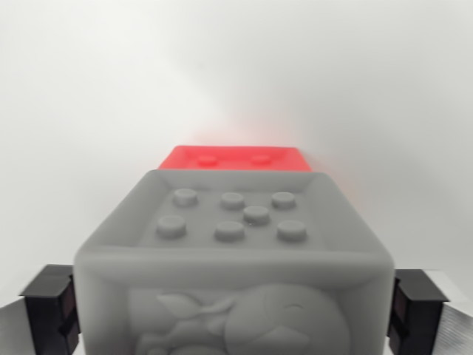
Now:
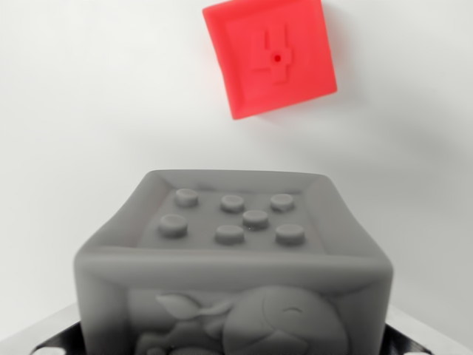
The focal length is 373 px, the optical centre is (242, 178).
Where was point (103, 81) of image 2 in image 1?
[11, 181]
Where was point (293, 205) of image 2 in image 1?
moved
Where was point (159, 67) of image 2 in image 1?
[93, 183]
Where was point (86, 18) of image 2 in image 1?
[6, 97]
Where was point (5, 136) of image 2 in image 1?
out of view
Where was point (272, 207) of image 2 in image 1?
moved
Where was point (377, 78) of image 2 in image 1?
hidden
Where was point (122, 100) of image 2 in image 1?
[33, 209]
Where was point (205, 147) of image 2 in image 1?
hidden
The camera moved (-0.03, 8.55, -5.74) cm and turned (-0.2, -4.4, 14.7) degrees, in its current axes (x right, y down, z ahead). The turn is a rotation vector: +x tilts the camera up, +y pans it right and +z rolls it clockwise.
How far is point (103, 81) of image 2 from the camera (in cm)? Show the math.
In image 1: (11, 181)
Lens distortion: small
Corrected for the turn = (11, 181) rotated by (0.2, 4.4, -14.7) degrees = (56, 232)
Shift in y = 232 - 81 = 151 px
Pixels from centre = 232 - 178 = 54 px
Depth = (focal length * move down - pixels from centre * move ahead) / shift = (373 * 8.55 - 54 * (-5.74)) / 151 = (3189.15 - (-309.96)) / 151 = 3499.11 / 151 = 23.2 cm
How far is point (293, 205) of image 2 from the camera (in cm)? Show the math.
In image 1: it moved, so can't triangulate
Depth by eye: about 9.5 cm
